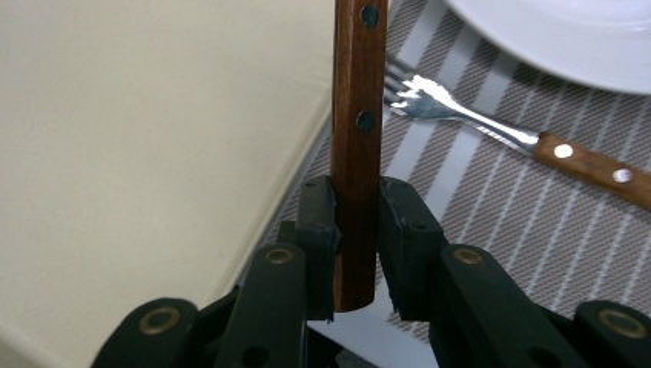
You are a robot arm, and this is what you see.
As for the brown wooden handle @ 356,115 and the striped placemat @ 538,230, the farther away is the striped placemat.
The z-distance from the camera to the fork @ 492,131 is 162mm.
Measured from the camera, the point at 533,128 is 163mm away.
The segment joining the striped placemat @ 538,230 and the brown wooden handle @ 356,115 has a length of 127mm.
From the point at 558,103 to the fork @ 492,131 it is 37mm.
